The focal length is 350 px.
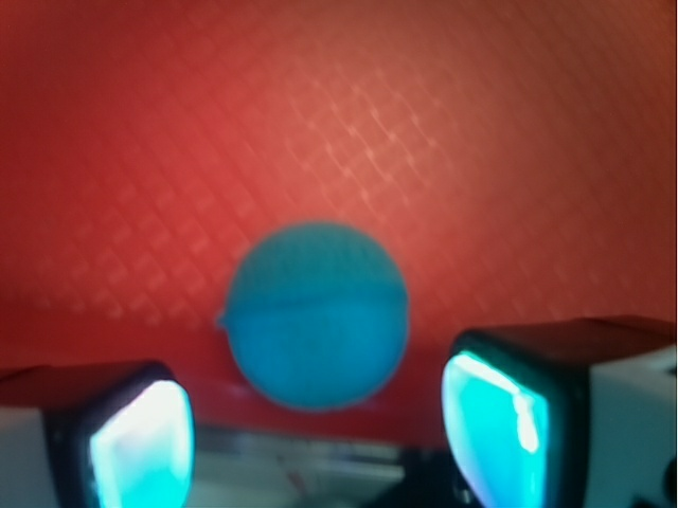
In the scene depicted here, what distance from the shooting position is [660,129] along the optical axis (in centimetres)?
11.1

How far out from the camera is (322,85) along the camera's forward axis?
0.349ft

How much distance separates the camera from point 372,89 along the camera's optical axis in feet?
0.351

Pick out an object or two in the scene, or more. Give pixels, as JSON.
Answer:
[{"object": "small round blue ball", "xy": [318, 313]}]

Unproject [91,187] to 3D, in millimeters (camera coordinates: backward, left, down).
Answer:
(-104, 71, -22)

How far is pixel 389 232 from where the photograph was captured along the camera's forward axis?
10.7cm

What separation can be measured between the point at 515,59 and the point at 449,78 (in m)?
0.024

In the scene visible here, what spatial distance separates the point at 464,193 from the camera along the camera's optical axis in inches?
4.27

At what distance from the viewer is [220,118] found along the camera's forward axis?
0.345 ft

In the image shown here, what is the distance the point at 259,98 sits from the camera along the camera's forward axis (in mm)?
106

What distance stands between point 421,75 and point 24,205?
0.432 ft

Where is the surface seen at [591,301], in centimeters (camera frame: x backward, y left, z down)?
(-11.1, -9.0, 1.4)

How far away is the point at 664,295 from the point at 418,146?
0.104 metres

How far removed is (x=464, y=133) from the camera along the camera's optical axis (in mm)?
108

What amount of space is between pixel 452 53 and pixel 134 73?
0.331 ft
